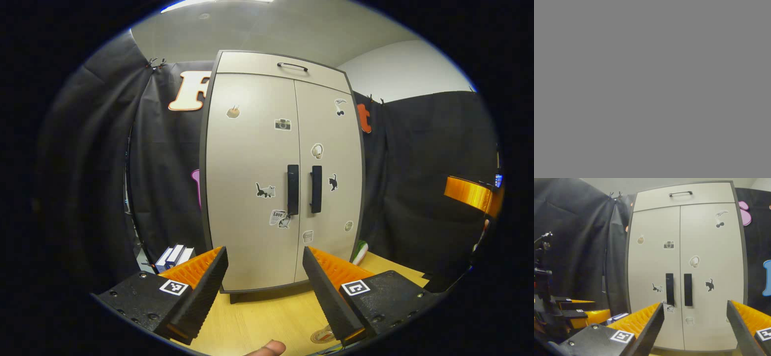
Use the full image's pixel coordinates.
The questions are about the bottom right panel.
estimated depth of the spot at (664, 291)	21.0 in
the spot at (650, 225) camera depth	22.5 in
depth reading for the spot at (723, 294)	17.0 in
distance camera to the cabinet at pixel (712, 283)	17.8 in
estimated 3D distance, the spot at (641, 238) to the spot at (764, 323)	22.8 in
